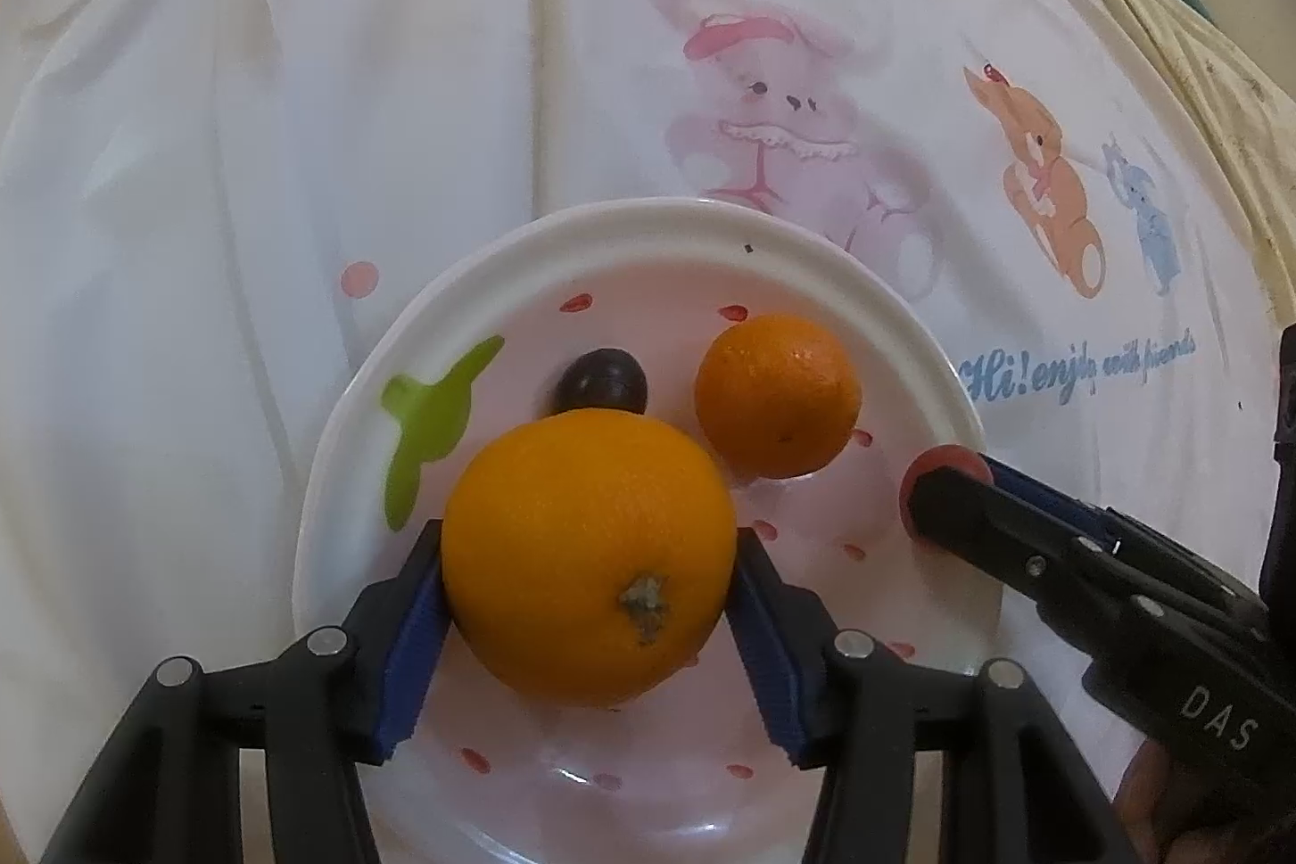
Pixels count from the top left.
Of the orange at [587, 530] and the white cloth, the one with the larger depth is the white cloth.
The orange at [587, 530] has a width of 2 inches.
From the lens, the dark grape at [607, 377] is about 5 inches away.
